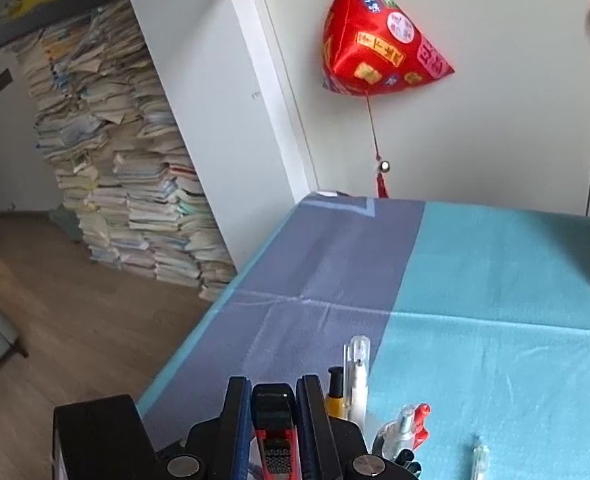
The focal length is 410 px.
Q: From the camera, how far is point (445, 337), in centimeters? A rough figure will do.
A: ~31 centimeters
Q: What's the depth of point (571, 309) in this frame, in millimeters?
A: ~290 millimeters
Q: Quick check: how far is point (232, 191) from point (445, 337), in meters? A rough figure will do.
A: ~0.62 meters
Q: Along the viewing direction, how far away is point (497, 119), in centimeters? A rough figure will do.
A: ~55 centimeters
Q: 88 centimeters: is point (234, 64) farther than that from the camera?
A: no
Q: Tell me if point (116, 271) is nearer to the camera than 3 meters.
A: yes
